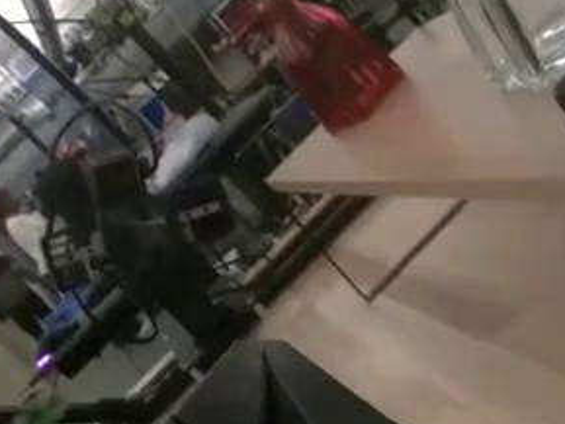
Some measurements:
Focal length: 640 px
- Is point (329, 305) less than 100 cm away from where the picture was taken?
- Yes.
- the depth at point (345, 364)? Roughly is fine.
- It's roughly 53 cm from the lens.
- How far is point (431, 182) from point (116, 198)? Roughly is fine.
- roughly 43 cm
